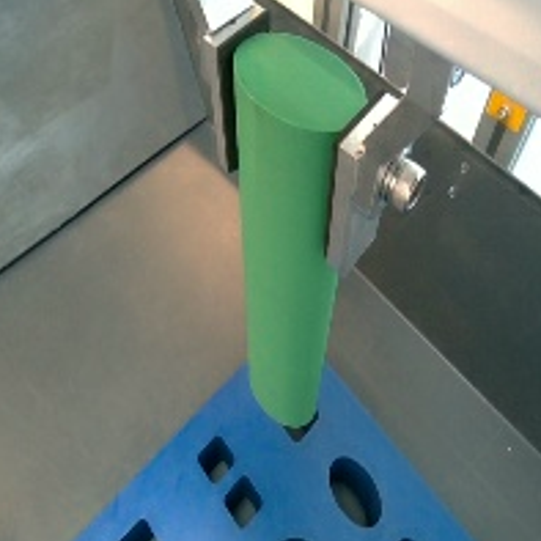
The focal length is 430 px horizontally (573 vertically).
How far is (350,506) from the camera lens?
364 millimetres

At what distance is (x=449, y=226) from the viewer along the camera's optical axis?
1.284 ft

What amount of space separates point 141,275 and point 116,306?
3.7 centimetres

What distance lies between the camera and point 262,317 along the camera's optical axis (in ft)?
0.56

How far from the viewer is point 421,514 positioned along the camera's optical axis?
31.9 cm

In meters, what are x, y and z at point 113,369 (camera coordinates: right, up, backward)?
(-0.155, -0.073, -0.421)

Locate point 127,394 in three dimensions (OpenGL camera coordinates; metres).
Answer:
(-0.137, -0.089, -0.409)

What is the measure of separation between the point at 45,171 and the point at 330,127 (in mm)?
464

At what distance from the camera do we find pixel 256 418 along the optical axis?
1.143 ft

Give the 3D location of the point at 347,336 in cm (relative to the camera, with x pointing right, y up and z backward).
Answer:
(8.0, -5.2, -44.6)

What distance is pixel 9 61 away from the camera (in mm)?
462

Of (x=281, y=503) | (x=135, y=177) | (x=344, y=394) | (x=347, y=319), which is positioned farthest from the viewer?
(x=135, y=177)

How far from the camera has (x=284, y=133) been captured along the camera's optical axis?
118mm

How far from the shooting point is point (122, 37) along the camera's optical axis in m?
0.53

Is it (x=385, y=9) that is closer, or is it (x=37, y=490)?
(x=385, y=9)

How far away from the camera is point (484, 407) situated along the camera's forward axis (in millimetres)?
412

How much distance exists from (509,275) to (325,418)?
0.596ft

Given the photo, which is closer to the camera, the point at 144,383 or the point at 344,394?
the point at 344,394

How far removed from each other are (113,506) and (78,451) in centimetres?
8.9

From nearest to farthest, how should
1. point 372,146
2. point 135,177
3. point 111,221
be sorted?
point 372,146, point 111,221, point 135,177

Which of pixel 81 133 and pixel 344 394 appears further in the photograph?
pixel 81 133

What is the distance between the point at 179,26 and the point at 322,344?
487mm

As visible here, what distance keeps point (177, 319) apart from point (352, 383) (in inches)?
7.34
